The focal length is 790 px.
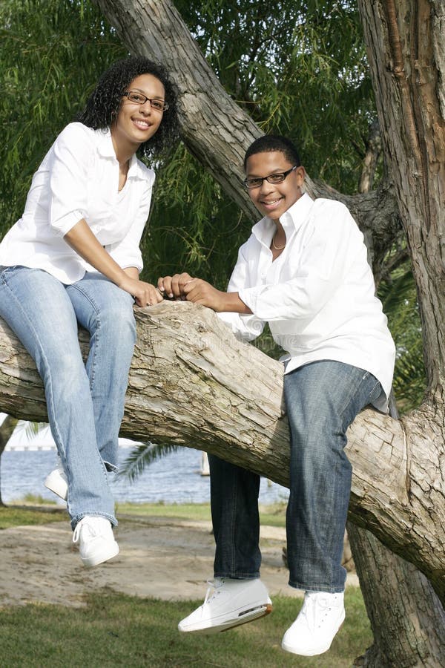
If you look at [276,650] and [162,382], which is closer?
[162,382]

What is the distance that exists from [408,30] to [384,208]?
165 centimetres

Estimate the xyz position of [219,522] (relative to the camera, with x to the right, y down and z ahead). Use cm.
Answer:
(-1, 77, 321)

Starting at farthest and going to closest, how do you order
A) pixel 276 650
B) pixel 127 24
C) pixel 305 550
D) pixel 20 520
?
pixel 20 520 > pixel 276 650 > pixel 127 24 > pixel 305 550

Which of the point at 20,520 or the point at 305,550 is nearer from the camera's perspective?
the point at 305,550

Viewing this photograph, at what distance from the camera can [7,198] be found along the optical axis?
21.4 ft

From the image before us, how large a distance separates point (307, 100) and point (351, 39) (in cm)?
53

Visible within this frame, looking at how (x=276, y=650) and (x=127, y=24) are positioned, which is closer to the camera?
(x=127, y=24)

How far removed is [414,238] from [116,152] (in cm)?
131

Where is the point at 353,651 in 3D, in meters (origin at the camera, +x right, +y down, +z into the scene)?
(1.19, 2.88, 7.16)

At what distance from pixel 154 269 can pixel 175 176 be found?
906mm

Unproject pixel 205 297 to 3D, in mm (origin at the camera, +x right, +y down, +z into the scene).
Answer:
(-65, -137, 2930)

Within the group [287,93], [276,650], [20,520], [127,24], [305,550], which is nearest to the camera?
[305,550]

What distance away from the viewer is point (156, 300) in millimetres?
2836

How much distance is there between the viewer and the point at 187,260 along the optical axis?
6.20 m

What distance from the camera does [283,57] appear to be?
5922mm

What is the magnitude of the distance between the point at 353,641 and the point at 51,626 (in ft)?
9.14

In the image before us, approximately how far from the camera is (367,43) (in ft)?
11.1

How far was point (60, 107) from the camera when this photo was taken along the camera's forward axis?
5.83m

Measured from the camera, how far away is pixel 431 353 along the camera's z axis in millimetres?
3404

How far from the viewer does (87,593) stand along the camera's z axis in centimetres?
816

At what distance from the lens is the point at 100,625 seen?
23.0 feet

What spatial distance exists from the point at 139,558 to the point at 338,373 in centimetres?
788
